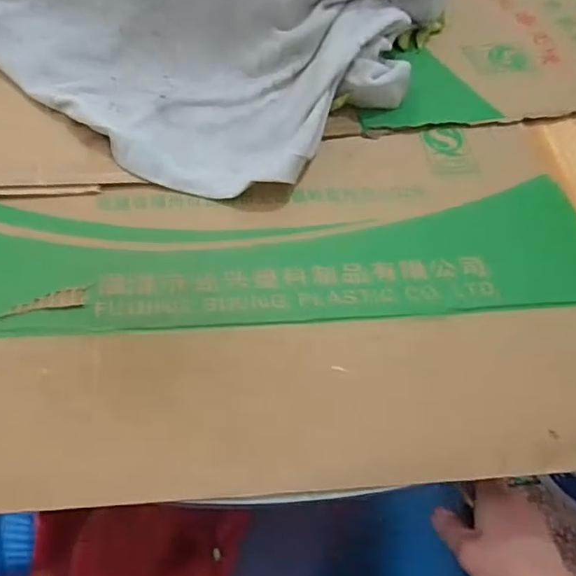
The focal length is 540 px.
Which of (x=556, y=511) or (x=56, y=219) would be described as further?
(x=556, y=511)

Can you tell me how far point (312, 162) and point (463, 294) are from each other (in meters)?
0.168

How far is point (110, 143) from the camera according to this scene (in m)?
0.445

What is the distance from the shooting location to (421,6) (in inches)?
21.55

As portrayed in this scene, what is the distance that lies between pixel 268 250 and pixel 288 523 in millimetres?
319

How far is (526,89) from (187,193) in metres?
0.351

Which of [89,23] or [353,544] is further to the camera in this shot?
[353,544]

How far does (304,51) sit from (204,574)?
1.712 ft

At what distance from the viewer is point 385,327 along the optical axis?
0.402 metres

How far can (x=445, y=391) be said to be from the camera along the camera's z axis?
393 millimetres

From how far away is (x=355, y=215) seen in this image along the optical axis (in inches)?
18.44

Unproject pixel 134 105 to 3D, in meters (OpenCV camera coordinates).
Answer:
(-0.142, -0.167, 0.474)

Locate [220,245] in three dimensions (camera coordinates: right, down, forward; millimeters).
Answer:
(-55, -34, 425)

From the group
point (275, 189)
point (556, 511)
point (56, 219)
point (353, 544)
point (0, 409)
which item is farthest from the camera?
point (556, 511)

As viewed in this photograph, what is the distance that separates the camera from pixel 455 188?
0.499m

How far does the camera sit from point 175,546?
1.727ft

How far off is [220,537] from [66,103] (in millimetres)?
457

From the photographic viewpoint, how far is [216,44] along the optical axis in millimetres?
501

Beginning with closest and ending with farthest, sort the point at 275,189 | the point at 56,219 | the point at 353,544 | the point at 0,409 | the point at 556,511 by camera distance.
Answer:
the point at 0,409 < the point at 56,219 < the point at 275,189 < the point at 353,544 < the point at 556,511

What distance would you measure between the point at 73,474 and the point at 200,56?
1.270 feet

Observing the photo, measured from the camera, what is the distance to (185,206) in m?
0.441

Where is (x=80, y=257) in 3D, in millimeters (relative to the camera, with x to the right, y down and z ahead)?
(-162, -24, 398)

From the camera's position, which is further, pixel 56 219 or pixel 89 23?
pixel 89 23
